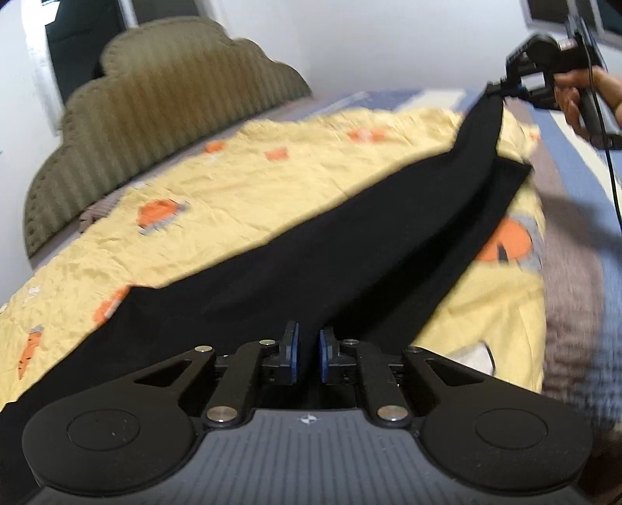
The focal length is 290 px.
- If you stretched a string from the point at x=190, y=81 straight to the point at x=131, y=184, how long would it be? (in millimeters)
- 701 mm
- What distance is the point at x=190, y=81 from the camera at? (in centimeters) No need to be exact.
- 126 cm
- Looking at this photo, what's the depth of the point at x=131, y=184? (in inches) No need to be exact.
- 40 in
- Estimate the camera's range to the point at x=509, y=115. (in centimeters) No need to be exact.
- 53 cm
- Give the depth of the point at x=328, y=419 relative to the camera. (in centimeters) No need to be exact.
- 6 cm
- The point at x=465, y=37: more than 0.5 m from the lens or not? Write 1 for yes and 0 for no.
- 1
